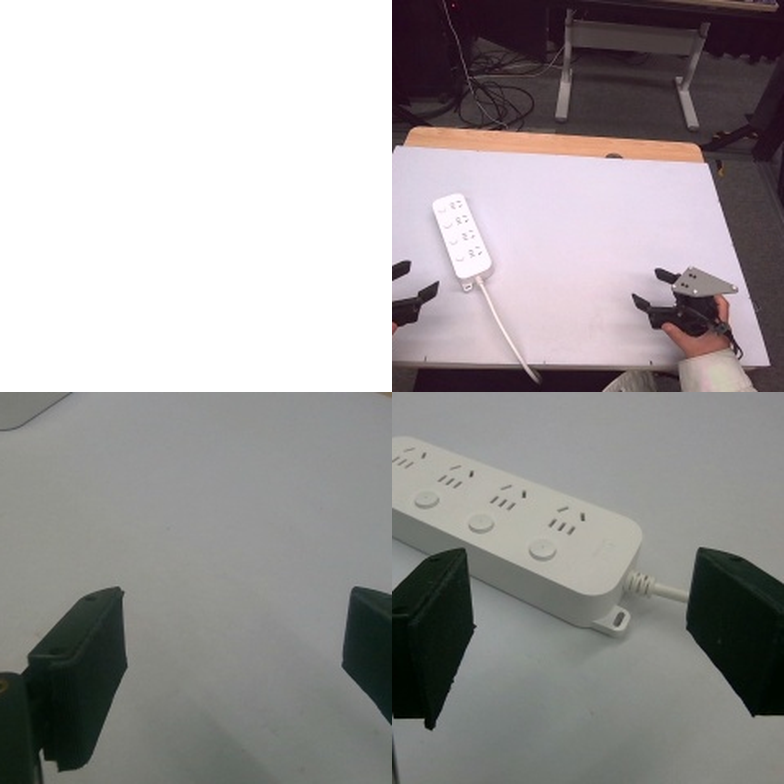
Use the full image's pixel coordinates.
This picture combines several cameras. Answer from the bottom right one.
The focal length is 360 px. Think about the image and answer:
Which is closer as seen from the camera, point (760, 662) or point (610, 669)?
point (760, 662)

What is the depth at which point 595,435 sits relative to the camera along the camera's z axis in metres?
0.337

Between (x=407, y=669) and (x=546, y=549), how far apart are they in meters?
0.129

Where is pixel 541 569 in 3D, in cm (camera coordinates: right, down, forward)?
(-2.5, -1.0, 18.9)

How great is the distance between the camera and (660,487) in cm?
29.6

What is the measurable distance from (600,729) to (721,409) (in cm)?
36.9

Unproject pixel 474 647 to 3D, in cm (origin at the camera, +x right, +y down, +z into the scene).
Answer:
(-6.3, 3.3, 19.1)

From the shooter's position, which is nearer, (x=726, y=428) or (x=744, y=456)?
(x=744, y=456)

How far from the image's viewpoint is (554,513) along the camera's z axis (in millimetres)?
216

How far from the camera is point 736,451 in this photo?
34.1cm

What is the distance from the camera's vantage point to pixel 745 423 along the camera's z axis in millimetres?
377

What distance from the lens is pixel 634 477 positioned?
0.301 meters

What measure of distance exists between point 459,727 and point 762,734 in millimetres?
146

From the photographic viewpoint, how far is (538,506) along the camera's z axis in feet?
0.719

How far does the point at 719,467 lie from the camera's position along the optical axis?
32.2 centimetres

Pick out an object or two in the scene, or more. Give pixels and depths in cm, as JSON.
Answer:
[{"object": "strip", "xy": [488, 528], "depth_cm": 20.2}]

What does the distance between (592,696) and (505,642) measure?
0.183 ft

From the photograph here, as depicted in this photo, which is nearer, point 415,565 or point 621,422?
point 415,565
